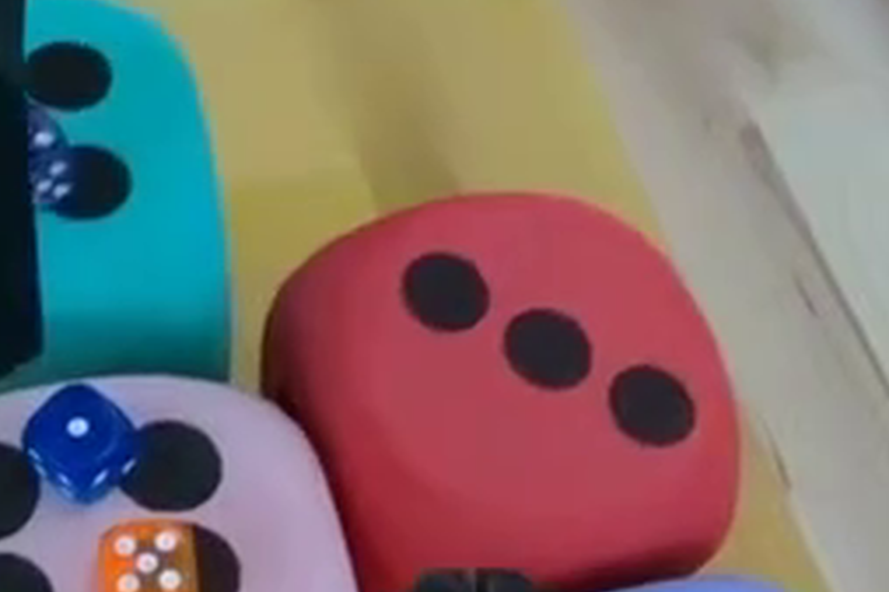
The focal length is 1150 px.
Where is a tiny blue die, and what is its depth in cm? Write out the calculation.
Location: (78, 436)
Endpoints: (42, 405), (119, 482)
Size in pixels = sqrt((119 - 42)**2 + (482 - 405)**2) = 109 px
Physical size ~ 1.7 cm
Depth = focal length * physical size / size in pixels = 1150 * 1.7 / 109 = 17.9 cm
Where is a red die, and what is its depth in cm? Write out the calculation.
Location: (491, 359)
Endpoints: (313, 437), (715, 357)
Size in pixels = sqrt((715 - 313)**2 + (437 - 357)**2) = 410 px
Physical size ~ 7.8 cm
Depth = focal length * physical size / size in pixels = 1150 * 7.8 / 410 = 21.9 cm
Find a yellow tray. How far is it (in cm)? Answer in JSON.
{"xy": [400, 92], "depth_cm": 34.2}
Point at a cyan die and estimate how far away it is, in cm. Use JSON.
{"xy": [134, 267], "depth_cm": 20.6}
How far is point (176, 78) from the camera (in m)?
0.226
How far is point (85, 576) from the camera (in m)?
0.180
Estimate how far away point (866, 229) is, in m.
0.351
